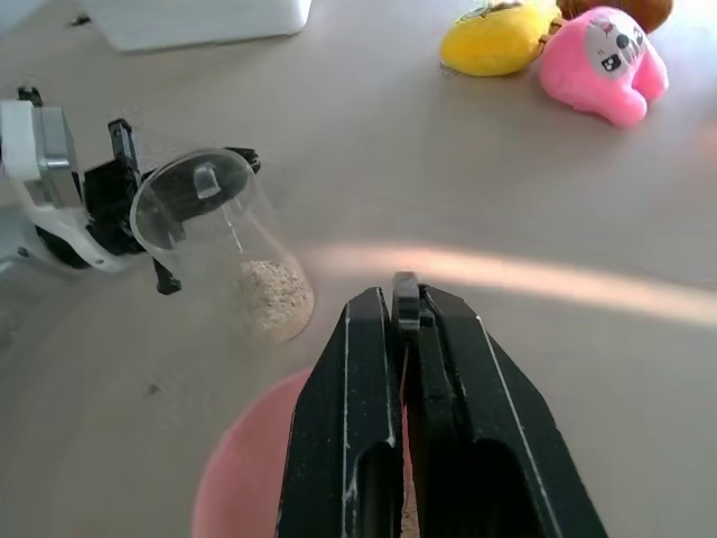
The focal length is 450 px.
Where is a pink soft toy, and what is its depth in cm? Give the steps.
Position in the image: (603, 67)
Opposite edges: (558, 30), (647, 103)
Apparent size = √((647 - 558)² + (103 - 30)²) = 115 px
True size ≈ 9.1 cm
Depth = focal length · true size / apparent size = 450 · 9.1 / 115 = 35.6 cm
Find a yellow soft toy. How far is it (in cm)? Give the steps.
Position in the image: (494, 39)
Opposite edges: (444, 38), (540, 38)
Apparent size = 540 - 444 = 96 px
True size ≈ 8.5 cm
Depth = focal length · true size / apparent size = 450 · 8.5 / 96 = 39.8 cm
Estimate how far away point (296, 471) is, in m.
0.056
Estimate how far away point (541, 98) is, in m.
0.385
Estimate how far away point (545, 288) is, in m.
0.294
